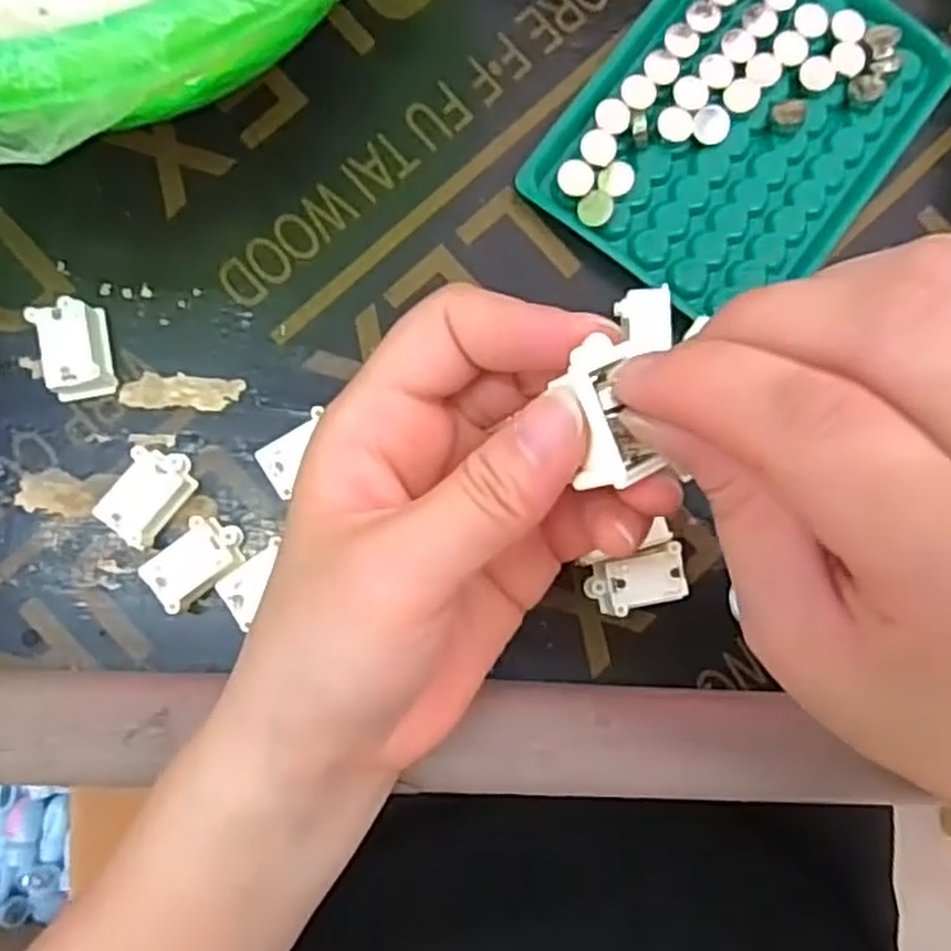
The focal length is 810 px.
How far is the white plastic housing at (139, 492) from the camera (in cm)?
24.2
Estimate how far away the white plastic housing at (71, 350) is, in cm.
24.3
